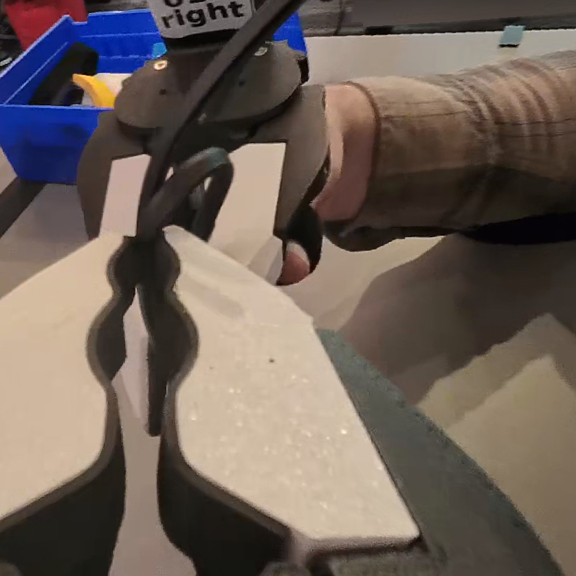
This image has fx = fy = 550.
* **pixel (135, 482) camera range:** 342 millimeters
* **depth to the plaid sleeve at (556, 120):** 391 millimeters
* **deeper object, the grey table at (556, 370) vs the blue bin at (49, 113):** the blue bin
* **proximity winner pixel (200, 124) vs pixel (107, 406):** pixel (107, 406)
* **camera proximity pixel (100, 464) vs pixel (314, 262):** pixel (100, 464)
